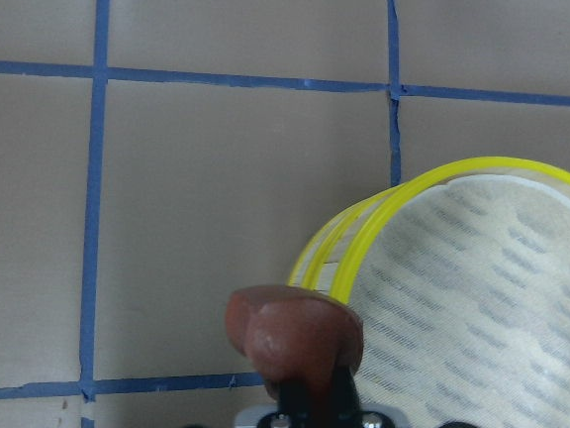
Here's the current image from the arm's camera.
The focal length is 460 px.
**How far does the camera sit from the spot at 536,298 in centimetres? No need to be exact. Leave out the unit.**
30

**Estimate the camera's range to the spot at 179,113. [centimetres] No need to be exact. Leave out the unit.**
37

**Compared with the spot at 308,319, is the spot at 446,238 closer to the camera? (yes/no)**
No

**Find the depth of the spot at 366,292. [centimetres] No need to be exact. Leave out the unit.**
28

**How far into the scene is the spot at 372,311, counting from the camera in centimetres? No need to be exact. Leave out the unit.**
28

